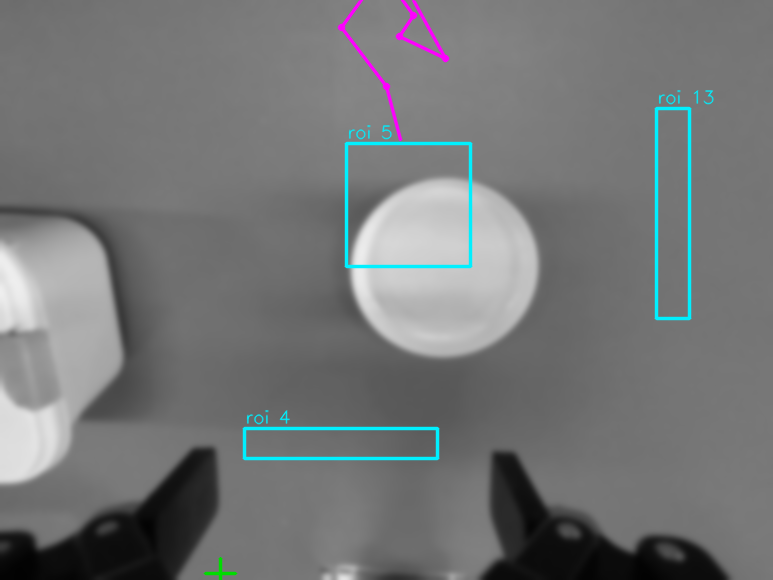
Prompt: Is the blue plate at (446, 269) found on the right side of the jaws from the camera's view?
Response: yes

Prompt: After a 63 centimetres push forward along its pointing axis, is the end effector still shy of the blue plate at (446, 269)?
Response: no

